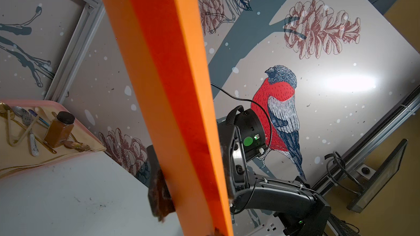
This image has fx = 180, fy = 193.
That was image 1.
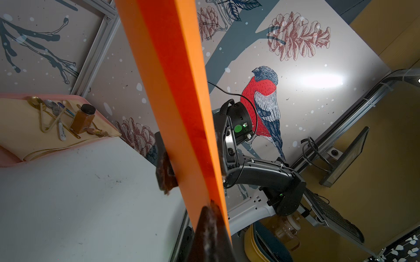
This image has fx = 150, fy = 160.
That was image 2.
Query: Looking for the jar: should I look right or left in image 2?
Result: left
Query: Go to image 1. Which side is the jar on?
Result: left
